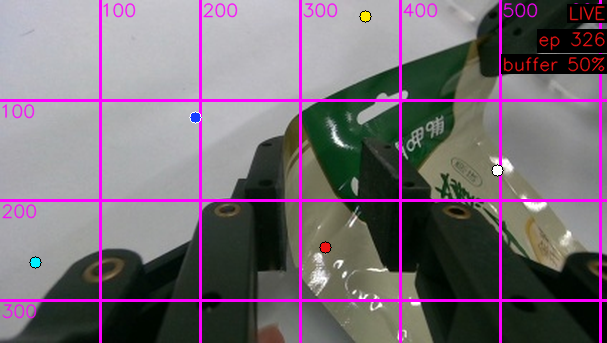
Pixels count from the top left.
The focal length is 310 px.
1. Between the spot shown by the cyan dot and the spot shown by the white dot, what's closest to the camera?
spot shown by the cyan dot
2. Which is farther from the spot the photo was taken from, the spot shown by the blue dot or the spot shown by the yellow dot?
spot shown by the yellow dot
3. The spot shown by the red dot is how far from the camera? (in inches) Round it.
5
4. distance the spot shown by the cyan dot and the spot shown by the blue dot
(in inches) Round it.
3
